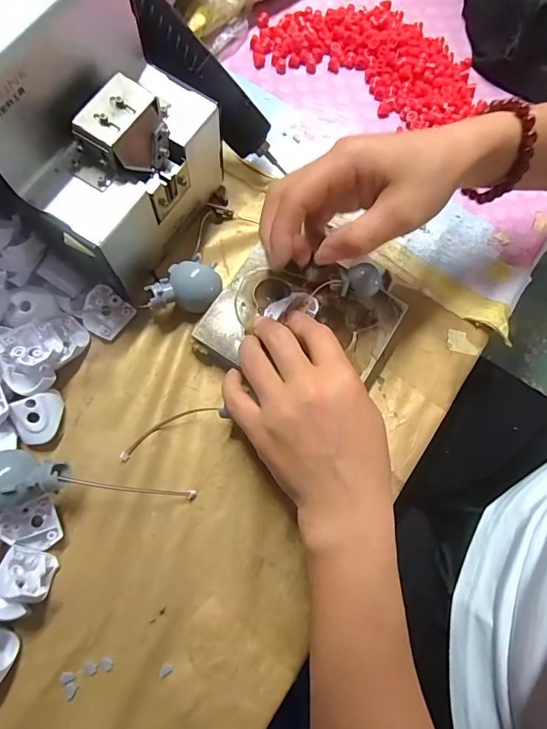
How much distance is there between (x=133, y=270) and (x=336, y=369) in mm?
173

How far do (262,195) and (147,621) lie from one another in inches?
12.41

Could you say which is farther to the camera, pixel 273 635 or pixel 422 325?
pixel 422 325

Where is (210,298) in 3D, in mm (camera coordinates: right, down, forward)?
(-44, -46, 305)

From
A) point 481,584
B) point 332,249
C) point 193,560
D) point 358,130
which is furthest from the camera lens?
point 358,130

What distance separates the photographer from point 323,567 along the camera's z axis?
21.5cm

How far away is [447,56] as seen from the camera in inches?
15.54

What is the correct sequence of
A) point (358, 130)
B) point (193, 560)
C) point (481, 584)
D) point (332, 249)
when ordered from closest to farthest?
1. point (332, 249)
2. point (193, 560)
3. point (481, 584)
4. point (358, 130)

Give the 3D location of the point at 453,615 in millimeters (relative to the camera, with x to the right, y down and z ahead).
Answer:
(131, 183, 314)

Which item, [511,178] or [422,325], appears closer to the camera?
[511,178]

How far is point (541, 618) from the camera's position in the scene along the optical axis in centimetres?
26.8

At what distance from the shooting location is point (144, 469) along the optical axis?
0.286m

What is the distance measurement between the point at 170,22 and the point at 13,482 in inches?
11.90

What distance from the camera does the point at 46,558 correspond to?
26.8cm

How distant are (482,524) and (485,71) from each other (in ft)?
1.301

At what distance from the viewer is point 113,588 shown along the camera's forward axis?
10.64 inches

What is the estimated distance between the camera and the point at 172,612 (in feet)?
0.879

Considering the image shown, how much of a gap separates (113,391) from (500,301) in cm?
29.7

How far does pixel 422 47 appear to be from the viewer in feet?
1.265

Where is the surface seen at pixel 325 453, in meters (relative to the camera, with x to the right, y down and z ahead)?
(0.026, 0.045, 0.218)

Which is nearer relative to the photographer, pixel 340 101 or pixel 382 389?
pixel 382 389

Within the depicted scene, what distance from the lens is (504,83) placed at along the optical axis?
39.1 centimetres

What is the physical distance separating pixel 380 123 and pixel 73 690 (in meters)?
0.473
